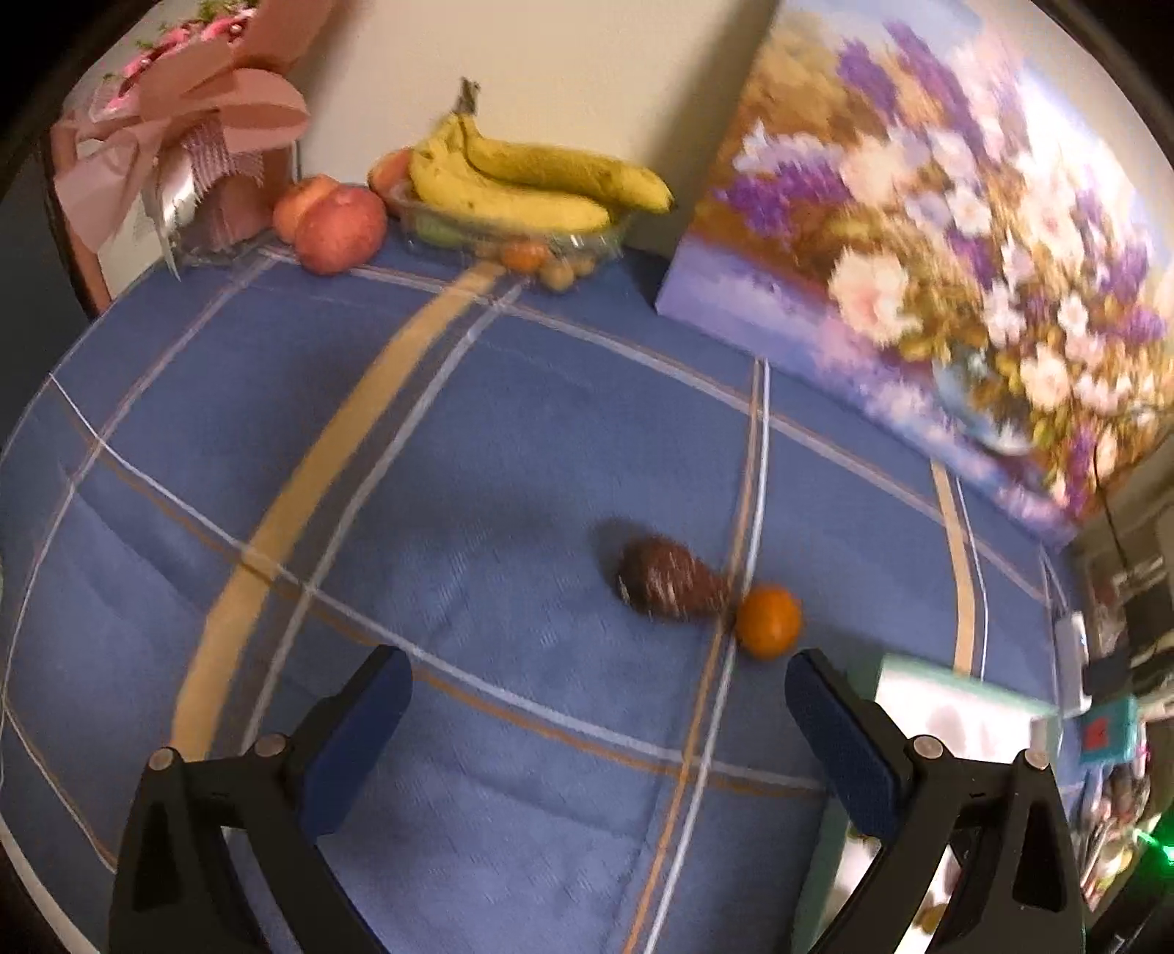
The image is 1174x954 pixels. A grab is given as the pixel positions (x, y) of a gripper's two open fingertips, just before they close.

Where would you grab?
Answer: [[735, 577], [779, 677]]

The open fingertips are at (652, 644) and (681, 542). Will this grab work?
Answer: Yes

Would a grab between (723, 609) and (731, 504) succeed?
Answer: No

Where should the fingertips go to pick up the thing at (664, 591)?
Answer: [[607, 653], [704, 531]]

